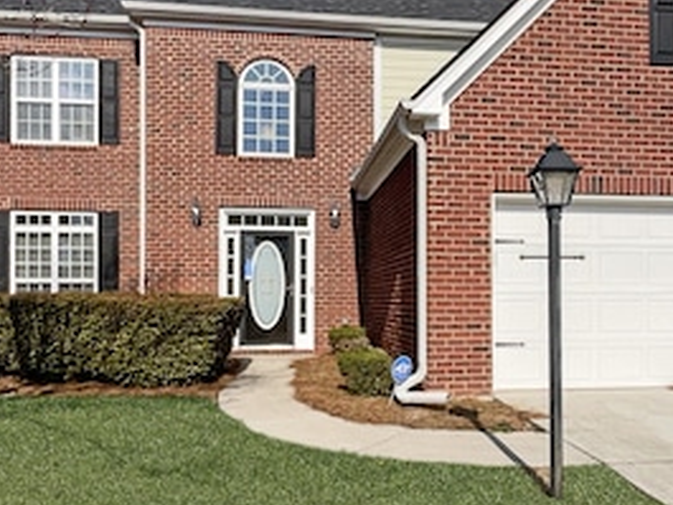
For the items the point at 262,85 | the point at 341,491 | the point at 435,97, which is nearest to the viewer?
the point at 341,491

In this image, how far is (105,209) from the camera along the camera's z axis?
54.5ft

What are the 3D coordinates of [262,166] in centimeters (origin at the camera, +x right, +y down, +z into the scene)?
(-126, -151, 1621)

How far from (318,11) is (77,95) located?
448 cm

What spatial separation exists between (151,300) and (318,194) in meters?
5.01

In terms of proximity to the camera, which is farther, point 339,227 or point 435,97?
point 339,227

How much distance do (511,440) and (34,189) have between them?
34.9 ft

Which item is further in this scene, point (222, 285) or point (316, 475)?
point (222, 285)

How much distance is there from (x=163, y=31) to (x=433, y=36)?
4.73 m

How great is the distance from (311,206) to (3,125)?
546cm

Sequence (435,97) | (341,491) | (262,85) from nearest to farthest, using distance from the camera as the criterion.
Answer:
(341,491) → (435,97) → (262,85)

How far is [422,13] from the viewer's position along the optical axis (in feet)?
55.2

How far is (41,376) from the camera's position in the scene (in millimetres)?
12405

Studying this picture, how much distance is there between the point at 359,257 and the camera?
654 inches

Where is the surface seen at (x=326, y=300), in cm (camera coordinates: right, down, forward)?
(-17, 80, 1652)

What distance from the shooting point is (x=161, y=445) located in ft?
28.6

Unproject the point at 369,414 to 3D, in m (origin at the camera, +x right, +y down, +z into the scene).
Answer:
(0.35, 1.64, 9.87)

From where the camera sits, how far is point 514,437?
892 centimetres

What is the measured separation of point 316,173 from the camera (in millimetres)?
16340

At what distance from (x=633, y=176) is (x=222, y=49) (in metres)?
7.80

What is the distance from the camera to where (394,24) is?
16273 mm

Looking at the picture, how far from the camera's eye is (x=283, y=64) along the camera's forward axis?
16.3 meters

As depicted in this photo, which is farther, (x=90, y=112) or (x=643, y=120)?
(x=90, y=112)
